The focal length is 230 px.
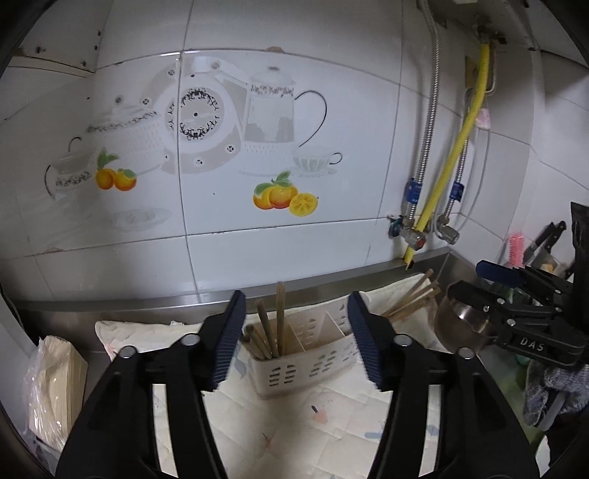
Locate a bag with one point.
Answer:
(55, 383)

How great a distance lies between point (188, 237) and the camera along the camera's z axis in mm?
298

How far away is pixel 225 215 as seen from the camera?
0.305 meters

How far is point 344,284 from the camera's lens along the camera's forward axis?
431mm

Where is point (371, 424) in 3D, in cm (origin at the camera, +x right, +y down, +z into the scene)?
(12.0, 29.8, 25.7)

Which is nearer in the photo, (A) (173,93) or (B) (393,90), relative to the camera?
(A) (173,93)

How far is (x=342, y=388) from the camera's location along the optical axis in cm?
32.3

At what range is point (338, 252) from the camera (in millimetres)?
415

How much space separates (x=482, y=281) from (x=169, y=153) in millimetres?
711

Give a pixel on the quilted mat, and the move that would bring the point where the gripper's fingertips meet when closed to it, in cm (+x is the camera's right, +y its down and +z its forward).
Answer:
[295, 424], offset (-0.2, 24.9, 13.0)

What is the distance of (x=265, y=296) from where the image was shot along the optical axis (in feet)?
1.215

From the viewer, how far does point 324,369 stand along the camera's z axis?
0.993 ft

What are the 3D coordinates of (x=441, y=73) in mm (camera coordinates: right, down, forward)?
(292, -331, 294)

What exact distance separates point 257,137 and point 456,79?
45.6 centimetres

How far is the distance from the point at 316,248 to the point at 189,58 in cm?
35.0

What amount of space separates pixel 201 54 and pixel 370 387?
55.7cm

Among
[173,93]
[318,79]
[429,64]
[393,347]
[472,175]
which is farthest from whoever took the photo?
[472,175]

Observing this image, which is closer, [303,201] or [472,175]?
[303,201]

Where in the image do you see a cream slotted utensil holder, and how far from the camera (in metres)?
[313,359], 0.266 metres

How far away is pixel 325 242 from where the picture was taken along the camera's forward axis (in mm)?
392
